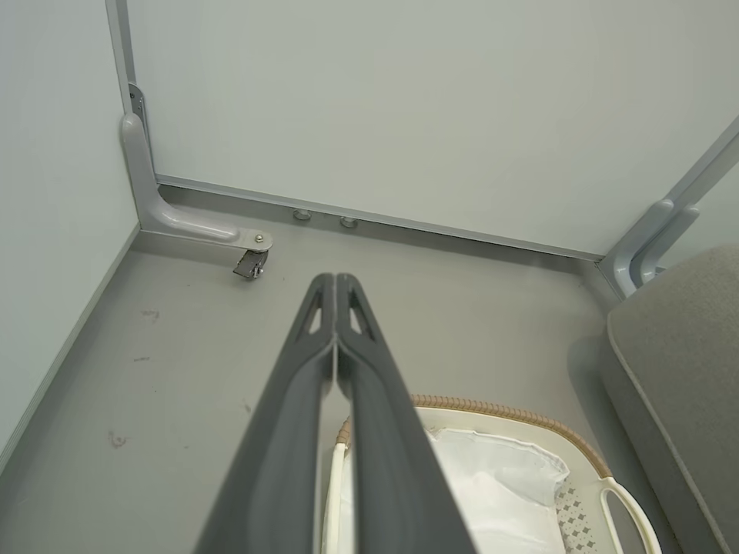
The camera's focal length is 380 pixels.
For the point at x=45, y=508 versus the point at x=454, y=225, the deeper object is the point at x=454, y=225.
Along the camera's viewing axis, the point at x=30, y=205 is 29.8 cm out.
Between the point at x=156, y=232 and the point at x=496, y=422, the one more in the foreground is the point at x=496, y=422.
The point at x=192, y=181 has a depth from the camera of 64.9 cm.
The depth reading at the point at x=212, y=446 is 45.5 cm.
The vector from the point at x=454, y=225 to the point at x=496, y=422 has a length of 42.3 cm.
